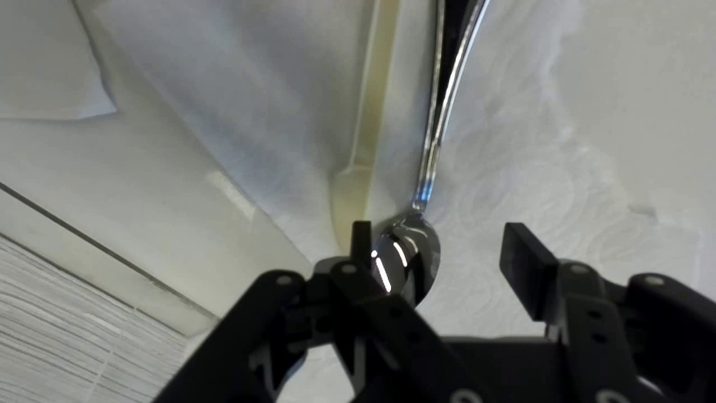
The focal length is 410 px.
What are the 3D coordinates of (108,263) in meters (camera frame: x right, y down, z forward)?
(-0.138, 0.033, 0.225)

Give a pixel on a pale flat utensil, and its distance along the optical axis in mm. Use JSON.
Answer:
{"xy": [372, 123], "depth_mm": 162}

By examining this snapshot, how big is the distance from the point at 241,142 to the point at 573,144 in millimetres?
135

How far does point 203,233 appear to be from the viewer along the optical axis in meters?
0.208

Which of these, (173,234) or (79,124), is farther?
(173,234)

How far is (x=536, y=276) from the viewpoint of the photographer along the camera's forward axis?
0.135 m

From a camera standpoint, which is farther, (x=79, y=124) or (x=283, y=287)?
(x=79, y=124)

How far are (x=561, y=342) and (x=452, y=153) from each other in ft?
0.305

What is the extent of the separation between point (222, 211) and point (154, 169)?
0.035m

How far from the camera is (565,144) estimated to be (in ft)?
0.545

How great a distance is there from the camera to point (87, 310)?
0.733ft

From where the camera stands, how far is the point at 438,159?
0.566ft

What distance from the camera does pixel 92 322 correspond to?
0.733ft

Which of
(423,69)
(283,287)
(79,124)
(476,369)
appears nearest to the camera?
(476,369)

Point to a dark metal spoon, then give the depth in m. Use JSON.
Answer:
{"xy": [415, 246], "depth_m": 0.191}

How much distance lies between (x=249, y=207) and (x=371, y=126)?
0.241 feet

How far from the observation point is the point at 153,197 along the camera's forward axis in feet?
0.634

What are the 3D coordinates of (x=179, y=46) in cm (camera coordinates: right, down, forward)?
(-6.4, -5.6, 14.6)

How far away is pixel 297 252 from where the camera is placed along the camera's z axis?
0.215 metres
